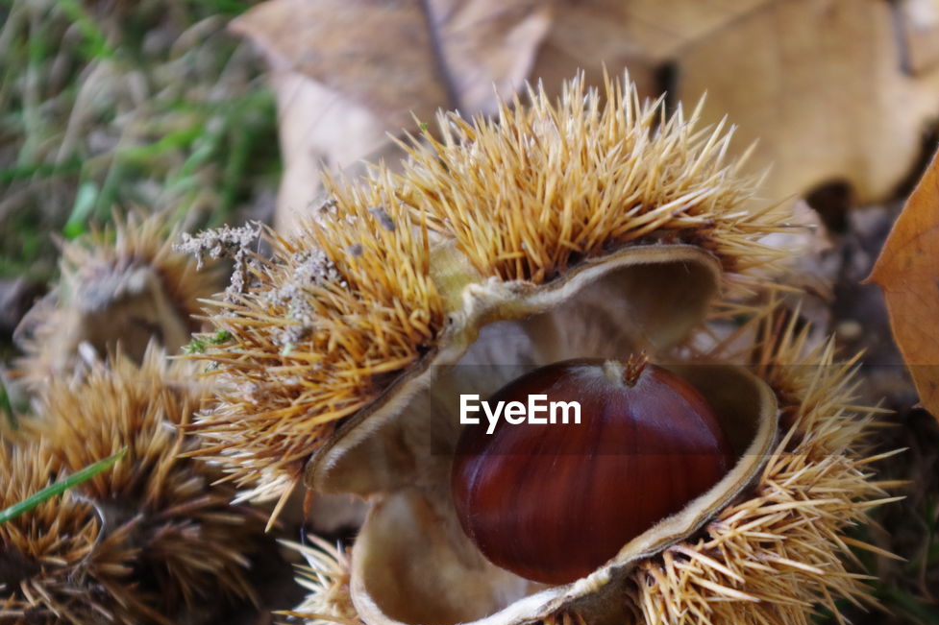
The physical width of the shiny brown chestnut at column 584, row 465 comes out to 3.0 centimeters.
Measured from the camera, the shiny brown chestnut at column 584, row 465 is 16.8 centimeters away.
